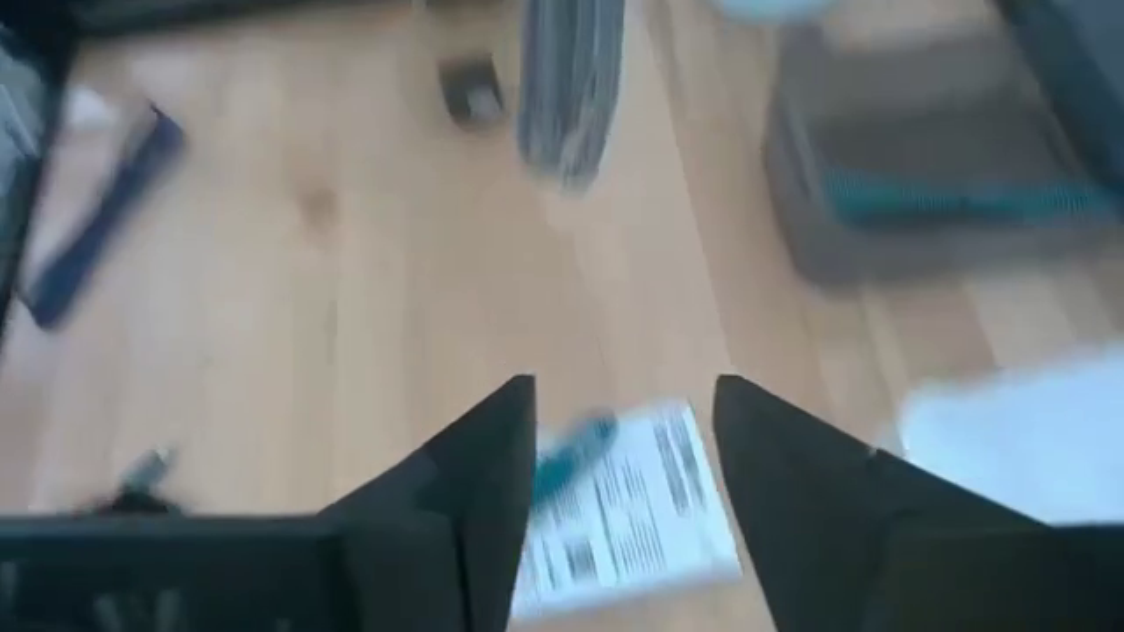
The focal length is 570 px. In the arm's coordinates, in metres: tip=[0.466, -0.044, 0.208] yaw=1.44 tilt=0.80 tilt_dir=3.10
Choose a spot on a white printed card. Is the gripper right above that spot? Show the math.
White printed card: pixel (641, 509)
Going straight down, the gripper lands at: (617, 514)
Offset right in the image ≈ 0.012 m
Offset up in the image ≈ 0.003 m
Image right, in the arm's axes = (cos(yaw), sin(yaw)) = (cos(1.44), sin(1.44)) = (0.130, 0.991)
Image up, in the arm's axes = (-sin(yaw), cos(yaw)) = (-0.991, 0.130)
Move = offset right × image right + offset up × image up = 0.012 × (0.130, 0.991) + 0.003 × (-0.991, 0.130) = (-0.001, 0.012) m
New position = tip + move = (0.466, -0.044) + (-0.001, 0.012) = (0.465, -0.032) m
Length of the move = √((-0.001)² + 0.012²) = 0.012 m
Lined up (within 0.02 m)? 0.012 < 0.02, so yes
